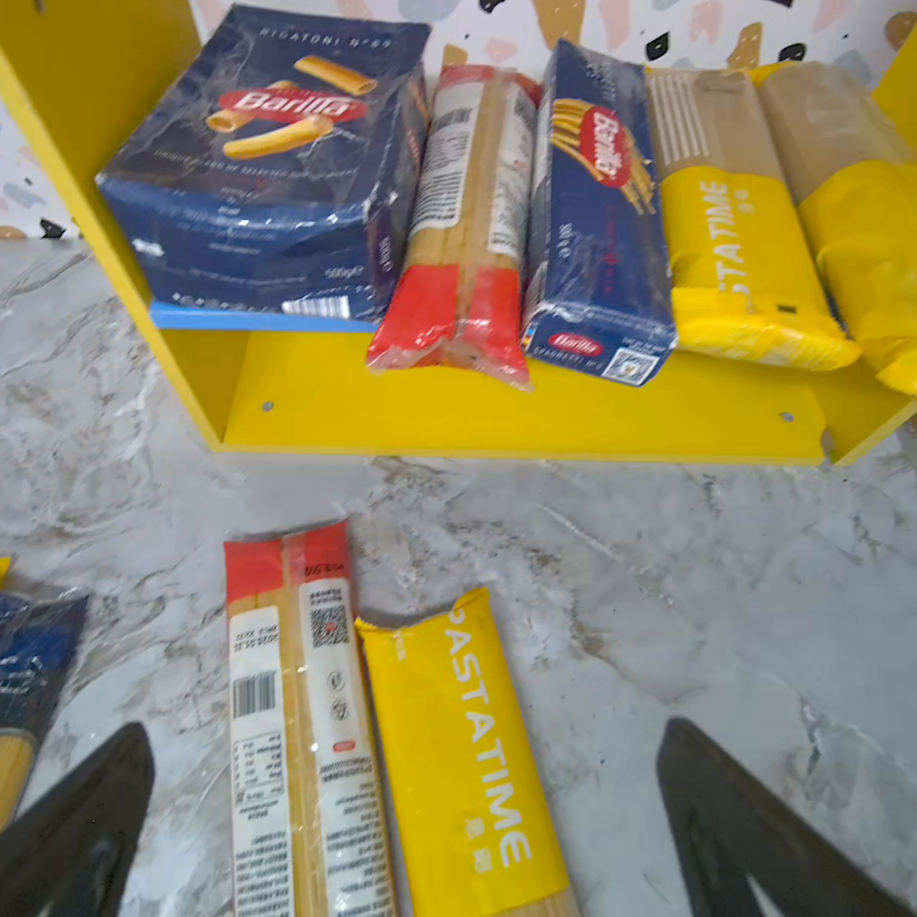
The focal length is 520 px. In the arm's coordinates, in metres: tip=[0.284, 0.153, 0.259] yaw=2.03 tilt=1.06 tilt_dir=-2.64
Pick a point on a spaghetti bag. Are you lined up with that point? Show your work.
Spaghetti bag: pixel (482, 851)
Going straight down, the gripper lands at: (428, 799)
Gap right in the picture ≈ 0.027 m
Gap up in the picture ≈ -0.022 m
Picture right, in the arm's axes = (cos(yaw), sin(yaw)) = (cos(2.03), sin(2.03)) = (-0.443, 0.896)
Picture up, in the arm's axes = (-sin(yaw), cos(yaw)) = (-0.896, -0.443)
Move = gap right * picture right + gap up * picture up = 0.027 * (-0.443, 0.896) + (-0.022) * (-0.896, -0.443) = (0.008, 0.034) m
Target = tip + move = (0.284, 0.153) + (0.008, 0.034) = (0.292, 0.187) m
Length of the move = sqrt(0.008^2 + 0.034^2) = 0.035 m
Lined up (within 0.02 m)? 0.035 >= 0.02, so no
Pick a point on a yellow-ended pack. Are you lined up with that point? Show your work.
Yellow-ended pack: pixel (752, 310)
Going straight down, the gripper lands at: (428, 799)
Gap right in the picture ≈ 0.168 m
Gap up in the picture ≈ 0.185 m
Picture right, in the arm's axes = (cos(yaw), sin(yaw)) = (cos(2.03), sin(2.03)) = (-0.443, 0.896)
Picture up, in the arm's axes = (-sin(yaw), cos(yaw)) = (-0.896, -0.443)
Move = gap right * picture right + gap up * picture up = 0.168 * (-0.443, 0.896) + 0.185 * (-0.896, -0.443) = (-0.240, 0.069) m
Target = tip + move = (0.284, 0.153) + (-0.240, 0.069) = (0.044, 0.222) m
Length of the move = sqrt((-0.240)^2 + 0.069^2) = 0.250 m
Lined up (within 0.02 m)? 0.250 >= 0.02, so no
